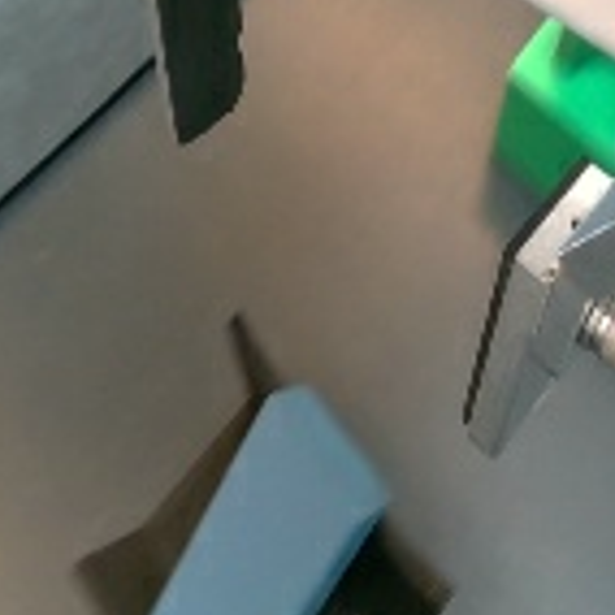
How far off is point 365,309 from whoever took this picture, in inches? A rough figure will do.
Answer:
approximately 14 inches
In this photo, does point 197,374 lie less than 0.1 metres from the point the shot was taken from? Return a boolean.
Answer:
false
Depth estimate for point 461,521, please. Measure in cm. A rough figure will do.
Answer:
approximately 32 centimetres
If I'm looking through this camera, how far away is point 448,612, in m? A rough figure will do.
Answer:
approximately 0.31 metres
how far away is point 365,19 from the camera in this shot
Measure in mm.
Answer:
approximately 427 millimetres
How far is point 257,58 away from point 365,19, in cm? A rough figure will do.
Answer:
approximately 7 centimetres
